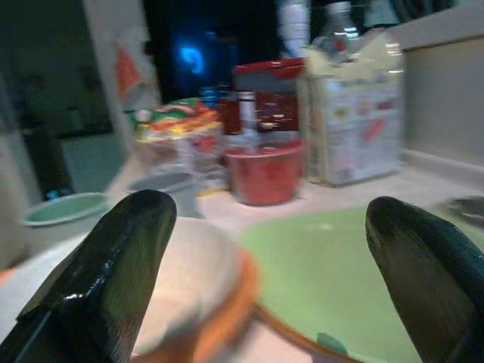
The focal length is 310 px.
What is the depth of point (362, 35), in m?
0.513
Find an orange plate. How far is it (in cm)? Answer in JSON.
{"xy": [195, 347], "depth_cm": 14.7}
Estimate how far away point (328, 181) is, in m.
0.500
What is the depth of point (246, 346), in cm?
21.3
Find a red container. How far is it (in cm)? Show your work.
Position in the image: (266, 173)
Endpoints: (231, 179), (301, 170)
Size in the image = √((301 - 231)² + (179 - 170)²) = 71 px
Real size ≈ 11.0 cm
Distance = focal length × real size / size in the image = 310 × 11.0 / 71 = 48.0 cm
